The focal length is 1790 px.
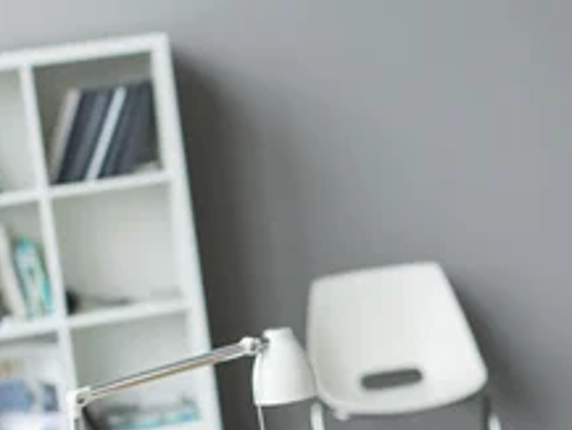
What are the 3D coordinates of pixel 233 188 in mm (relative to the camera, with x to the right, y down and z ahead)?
(-173, -86, 5948)

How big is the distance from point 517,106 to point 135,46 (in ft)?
4.46

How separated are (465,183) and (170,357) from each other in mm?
1156

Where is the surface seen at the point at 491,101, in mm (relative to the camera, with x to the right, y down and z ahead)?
(698, -386, 6067)

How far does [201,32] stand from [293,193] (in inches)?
23.8

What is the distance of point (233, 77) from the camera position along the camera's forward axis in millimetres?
5917

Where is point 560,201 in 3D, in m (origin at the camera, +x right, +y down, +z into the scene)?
(0.94, -0.05, 6.12)

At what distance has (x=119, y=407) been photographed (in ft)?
18.9

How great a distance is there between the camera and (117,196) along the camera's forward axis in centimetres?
582

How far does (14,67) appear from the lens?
550 cm

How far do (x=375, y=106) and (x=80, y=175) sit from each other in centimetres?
104

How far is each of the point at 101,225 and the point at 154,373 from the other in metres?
3.40

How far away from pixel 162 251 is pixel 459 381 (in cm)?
106

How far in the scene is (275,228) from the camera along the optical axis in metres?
5.96

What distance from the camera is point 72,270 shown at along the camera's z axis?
580 cm

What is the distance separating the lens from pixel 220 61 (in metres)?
5.90

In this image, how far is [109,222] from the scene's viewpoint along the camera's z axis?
5826 millimetres

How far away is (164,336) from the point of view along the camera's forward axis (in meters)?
5.86
